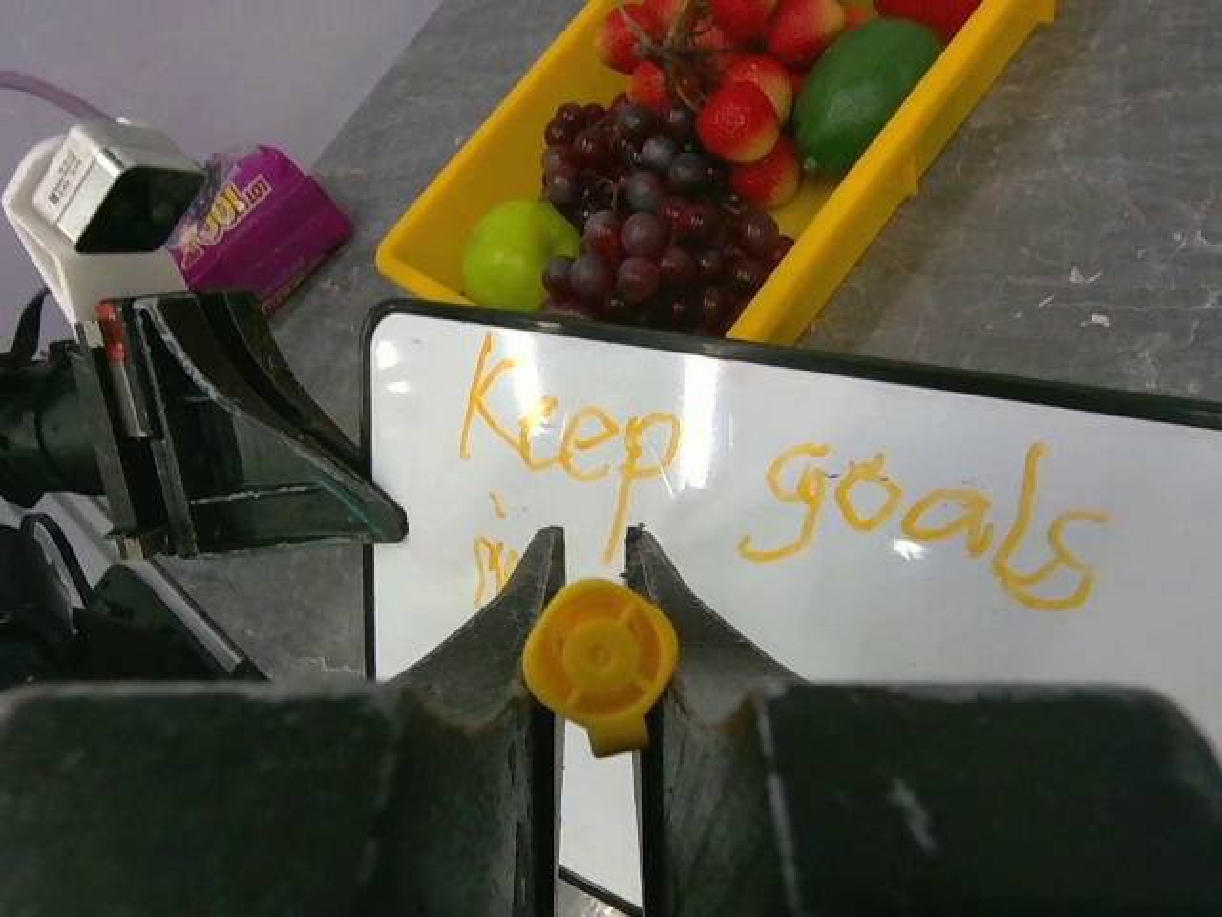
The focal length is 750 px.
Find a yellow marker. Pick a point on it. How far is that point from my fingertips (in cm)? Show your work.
Where the fingertips would meet: pixel (596, 551), depth ≈ 14.9 cm
Yellow marker: pixel (600, 658), depth ≈ 8.1 cm
Ahead = object depth - fingertip depth = 8.1 - 14.9 = -6.8 cm
Right of the fingertips ≈ 0.1 cm
Down from the fingertips ≈ 0.3 cm
Distance = sqrt(ahead^2 + right^2 + down^2) = sqrt((-6.8)^2 + 0.1^2 + 0.3^2) = 6.8 cm
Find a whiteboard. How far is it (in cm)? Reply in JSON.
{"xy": [892, 524], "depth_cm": 19.7}
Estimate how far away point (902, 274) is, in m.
0.368
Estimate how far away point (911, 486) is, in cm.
19.3
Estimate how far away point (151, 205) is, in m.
0.272
